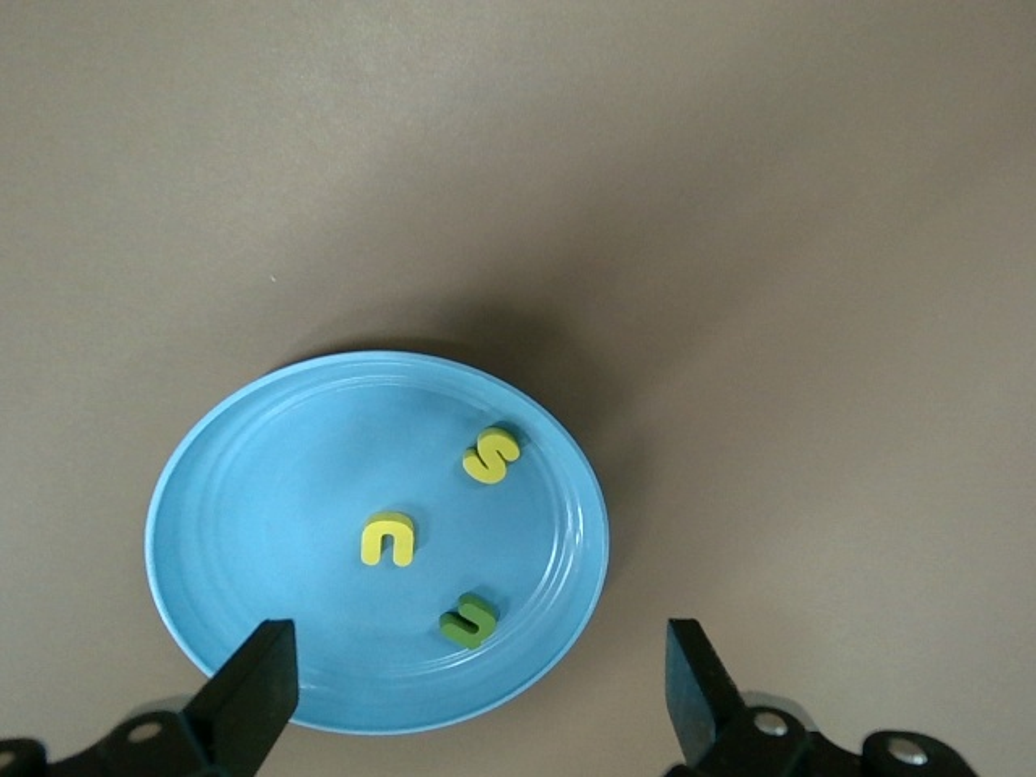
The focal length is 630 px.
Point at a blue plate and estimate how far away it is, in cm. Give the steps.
Pixel: (245, 534)
Endpoints: (144, 543), (607, 543)
Size in pixels = 607 - 144 = 463 px
Actual size: about 19.5 cm
Depth = focal length * actual size / size in pixels = 630 * 19.5 / 463 = 26.5 cm
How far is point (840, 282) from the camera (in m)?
0.283
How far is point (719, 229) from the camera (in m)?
0.267
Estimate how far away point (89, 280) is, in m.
0.240
